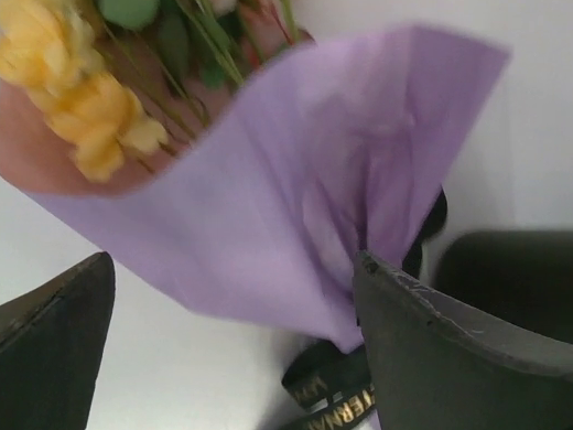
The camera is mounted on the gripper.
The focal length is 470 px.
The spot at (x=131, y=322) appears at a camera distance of 313mm.
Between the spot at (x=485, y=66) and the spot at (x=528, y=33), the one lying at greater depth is the spot at (x=528, y=33).
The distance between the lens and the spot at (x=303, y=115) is 260mm.
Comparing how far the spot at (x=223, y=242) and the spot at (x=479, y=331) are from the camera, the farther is the spot at (x=223, y=242).
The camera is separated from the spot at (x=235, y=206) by 210mm.
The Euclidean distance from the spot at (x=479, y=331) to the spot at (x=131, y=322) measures 268mm.
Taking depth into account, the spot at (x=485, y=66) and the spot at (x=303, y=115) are 93mm apart.
